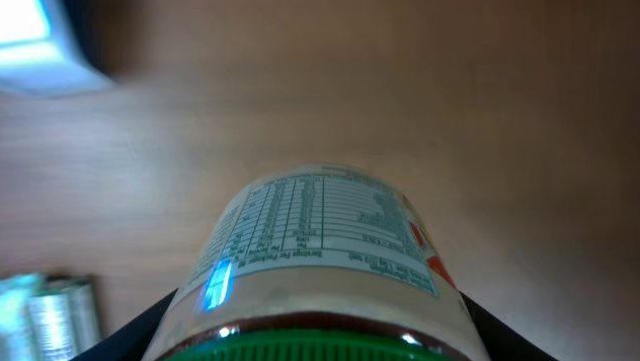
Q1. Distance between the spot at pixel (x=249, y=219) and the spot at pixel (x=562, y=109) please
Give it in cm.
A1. approx. 33.4 centimetres

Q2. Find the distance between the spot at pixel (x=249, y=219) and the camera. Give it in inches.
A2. approx. 3.2 inches

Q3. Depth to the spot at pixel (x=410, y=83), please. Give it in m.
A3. approx. 0.301 metres

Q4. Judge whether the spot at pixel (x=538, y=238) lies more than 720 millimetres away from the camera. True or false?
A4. false

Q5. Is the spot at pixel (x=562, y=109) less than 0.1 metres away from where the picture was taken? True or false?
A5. false

